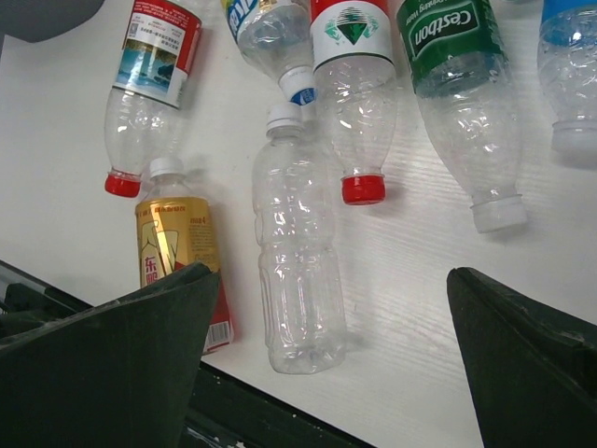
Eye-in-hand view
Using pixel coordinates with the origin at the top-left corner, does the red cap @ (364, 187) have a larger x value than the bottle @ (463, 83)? no
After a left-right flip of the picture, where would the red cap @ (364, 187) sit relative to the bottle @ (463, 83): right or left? right
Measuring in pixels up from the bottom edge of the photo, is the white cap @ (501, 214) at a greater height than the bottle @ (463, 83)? no
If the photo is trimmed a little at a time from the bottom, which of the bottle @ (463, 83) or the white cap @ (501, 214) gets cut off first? the white cap
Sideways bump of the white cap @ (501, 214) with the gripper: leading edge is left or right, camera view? right
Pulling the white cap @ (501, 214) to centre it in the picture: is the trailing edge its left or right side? right
